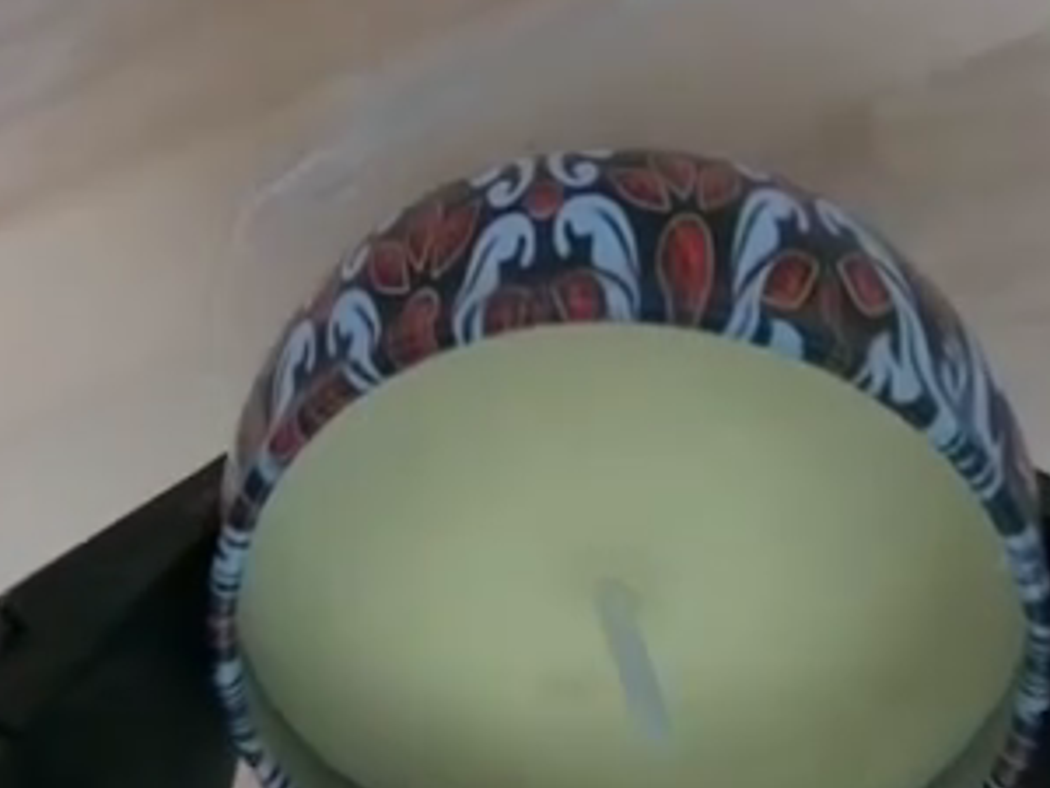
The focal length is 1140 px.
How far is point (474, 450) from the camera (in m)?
0.079
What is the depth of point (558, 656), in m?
0.086
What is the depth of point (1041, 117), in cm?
10.5
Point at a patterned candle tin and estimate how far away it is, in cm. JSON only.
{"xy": [628, 520], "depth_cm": 8.0}
